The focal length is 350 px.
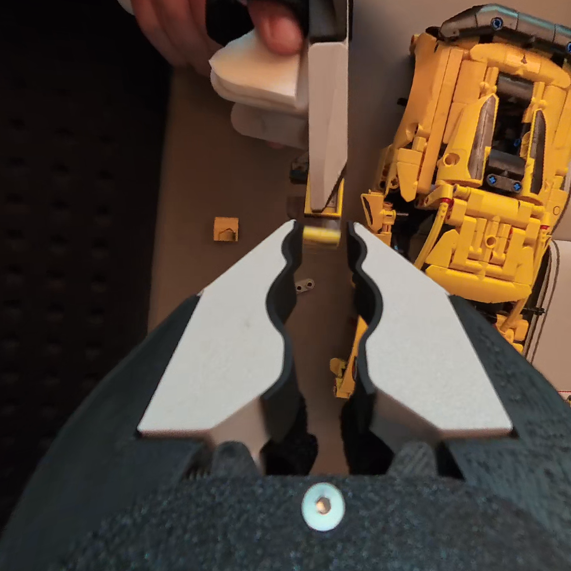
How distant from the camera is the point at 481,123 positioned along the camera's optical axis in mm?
183

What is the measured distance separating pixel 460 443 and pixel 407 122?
19.6 cm

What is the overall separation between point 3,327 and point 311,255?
0.199 metres

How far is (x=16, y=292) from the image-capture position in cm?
24.2

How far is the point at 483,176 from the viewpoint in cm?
18.8

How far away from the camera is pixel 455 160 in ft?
0.627

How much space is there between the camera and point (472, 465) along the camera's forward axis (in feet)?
0.185

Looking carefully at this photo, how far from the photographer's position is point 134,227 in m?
0.240

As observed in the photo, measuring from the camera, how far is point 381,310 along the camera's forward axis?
0.088 m

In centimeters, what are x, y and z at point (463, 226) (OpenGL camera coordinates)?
(10.3, 3.4, -18.8)

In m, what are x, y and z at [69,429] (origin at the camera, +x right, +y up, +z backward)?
(-0.038, -0.025, -0.071)

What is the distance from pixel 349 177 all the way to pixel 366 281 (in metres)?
0.169

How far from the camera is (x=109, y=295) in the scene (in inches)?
9.63

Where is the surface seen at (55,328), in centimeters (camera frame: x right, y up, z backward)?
(-14.1, -2.5, -24.7)

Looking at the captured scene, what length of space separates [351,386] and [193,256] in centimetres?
14.0

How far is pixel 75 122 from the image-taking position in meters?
0.221
